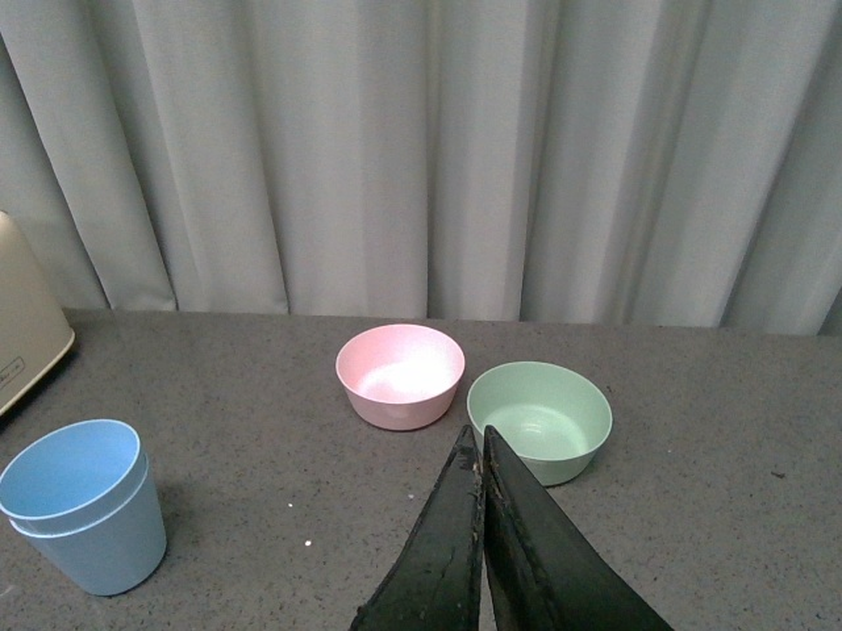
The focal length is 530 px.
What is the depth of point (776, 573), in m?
0.361
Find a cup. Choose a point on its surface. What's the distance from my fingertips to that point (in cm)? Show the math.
Where the fingertips would meet: pixel (462, 439), depth: about 10.0 cm
Cup: pixel (76, 492), depth: about 34.5 cm
Forward = object depth - fingertip depth = 34.5 - 10.0 = 24.5 cm
Right of the fingertips: about -23.7 cm
Down from the fingertips: about 9.1 cm
Straight-line distance = sqrt(forward^2 + right^2 + down^2) = sqrt(24.5^2 + (-23.7)^2 + 9.1^2) = 35.3 cm
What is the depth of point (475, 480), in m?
0.083
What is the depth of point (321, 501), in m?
0.412
